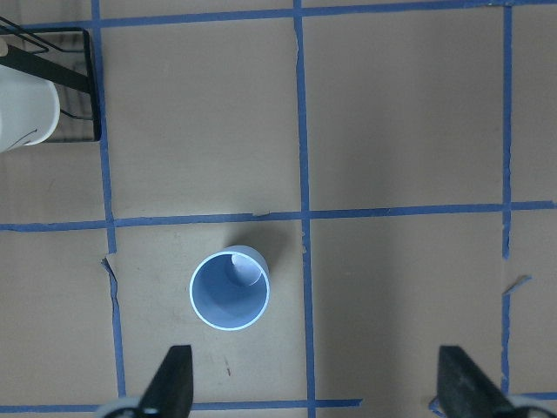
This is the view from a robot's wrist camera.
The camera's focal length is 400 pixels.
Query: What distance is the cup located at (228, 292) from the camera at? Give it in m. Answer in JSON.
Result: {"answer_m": 0.470}
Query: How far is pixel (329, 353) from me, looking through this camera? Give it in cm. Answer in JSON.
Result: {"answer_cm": 49.8}
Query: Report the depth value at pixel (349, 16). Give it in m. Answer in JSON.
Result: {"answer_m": 0.463}
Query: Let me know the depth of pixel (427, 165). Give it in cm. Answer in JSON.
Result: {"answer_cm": 47.5}
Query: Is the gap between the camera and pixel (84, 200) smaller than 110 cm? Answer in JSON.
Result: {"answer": true}
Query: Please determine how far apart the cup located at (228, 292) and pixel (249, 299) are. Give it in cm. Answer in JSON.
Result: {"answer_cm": 2.8}
